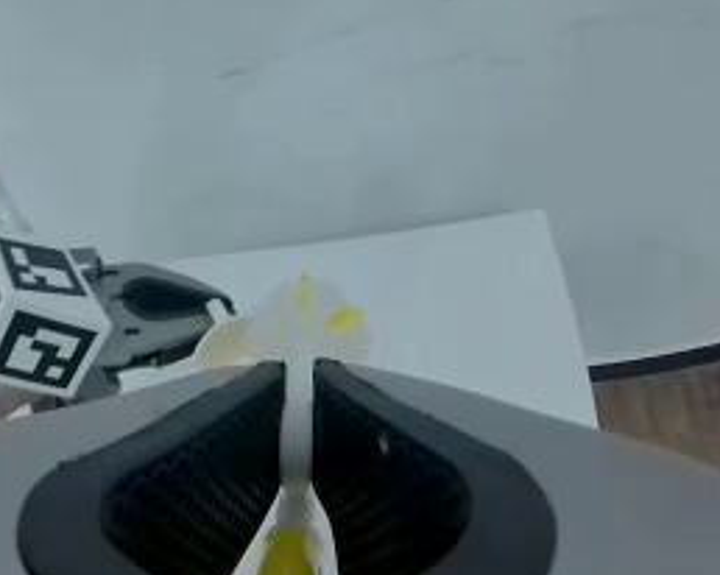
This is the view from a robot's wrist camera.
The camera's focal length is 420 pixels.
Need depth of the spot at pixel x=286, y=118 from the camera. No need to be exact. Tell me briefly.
Roughly 32 inches.
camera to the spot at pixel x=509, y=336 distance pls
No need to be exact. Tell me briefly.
Roughly 19 inches.
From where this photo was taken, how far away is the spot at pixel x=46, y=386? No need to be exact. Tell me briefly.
It's roughly 9 inches from the lens.
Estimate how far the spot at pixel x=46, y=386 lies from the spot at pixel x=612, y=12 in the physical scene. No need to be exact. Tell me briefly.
It's about 34 inches.
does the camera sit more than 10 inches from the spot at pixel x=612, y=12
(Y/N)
Y.
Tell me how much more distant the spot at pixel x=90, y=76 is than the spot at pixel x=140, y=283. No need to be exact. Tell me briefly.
Something like 19 inches.
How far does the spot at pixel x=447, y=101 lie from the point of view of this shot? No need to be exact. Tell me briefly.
29 inches or so.
